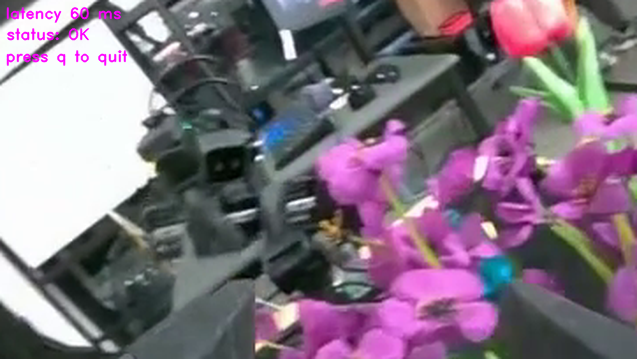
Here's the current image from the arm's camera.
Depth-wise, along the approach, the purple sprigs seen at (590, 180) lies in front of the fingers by 3.8 inches.
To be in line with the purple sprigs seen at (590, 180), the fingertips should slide 3.1 inches to the right.
